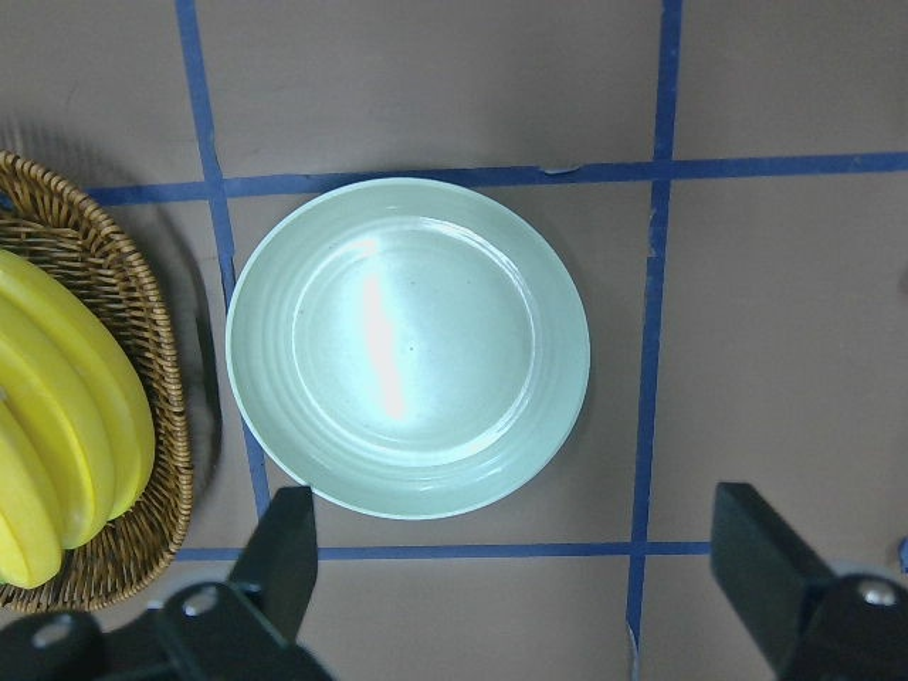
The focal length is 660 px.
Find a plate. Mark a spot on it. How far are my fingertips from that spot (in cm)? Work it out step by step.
Where the fingertips would meet: at (512, 499), depth ≈ 15.9 cm
Plate: at (407, 336), depth ≈ 37.3 cm
Forward = object depth - fingertip depth = 37.3 - 15.9 = 21.4 cm
Right of the fingertips ≈ -4.3 cm
Down from the fingertips ≈ -4.0 cm
Total distance = √(forward² + right² + down²) = √(21.4² + (-4.3)² + (-4.0)²) = 22.2 cm
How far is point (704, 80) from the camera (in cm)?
33.1
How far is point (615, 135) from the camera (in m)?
0.341
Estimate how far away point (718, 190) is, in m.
0.349
